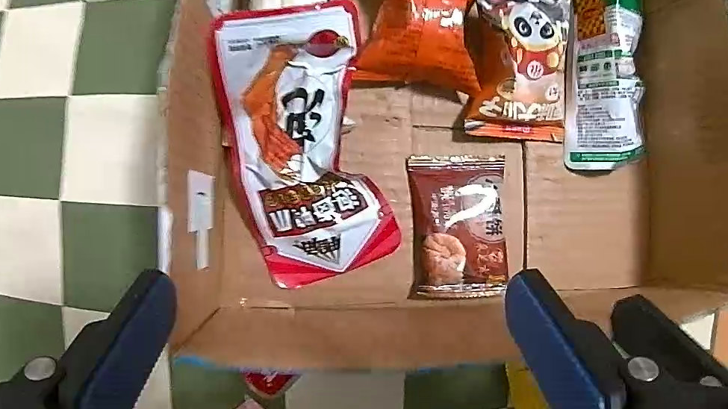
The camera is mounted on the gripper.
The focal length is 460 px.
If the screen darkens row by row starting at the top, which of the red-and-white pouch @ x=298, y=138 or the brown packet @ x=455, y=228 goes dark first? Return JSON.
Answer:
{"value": "the red-and-white pouch"}
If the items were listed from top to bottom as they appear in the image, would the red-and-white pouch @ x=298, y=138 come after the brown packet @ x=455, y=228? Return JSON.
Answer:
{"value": "no"}
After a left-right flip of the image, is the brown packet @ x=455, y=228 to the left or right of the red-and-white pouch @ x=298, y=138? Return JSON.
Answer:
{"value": "left"}
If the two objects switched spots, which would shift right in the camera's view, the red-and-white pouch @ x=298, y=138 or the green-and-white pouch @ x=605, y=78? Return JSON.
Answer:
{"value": "the red-and-white pouch"}
